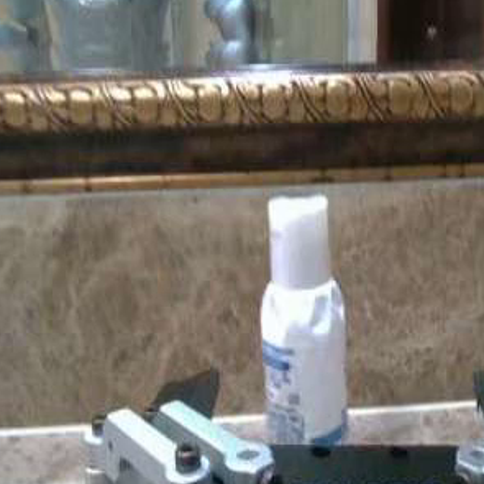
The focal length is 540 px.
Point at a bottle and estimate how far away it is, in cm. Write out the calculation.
Pixel: (302, 330)
Endpoints: (261, 321), (344, 319)
Span in the image = sqrt((344 - 261)^2 + (321 - 319)^2) = 83 px
True span ≈ 3.7 cm
Depth = focal length * true span / span in the image = 540 * 3.7 / 83 = 24.1 cm
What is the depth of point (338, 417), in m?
0.241
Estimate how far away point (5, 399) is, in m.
0.361
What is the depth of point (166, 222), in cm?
35.0
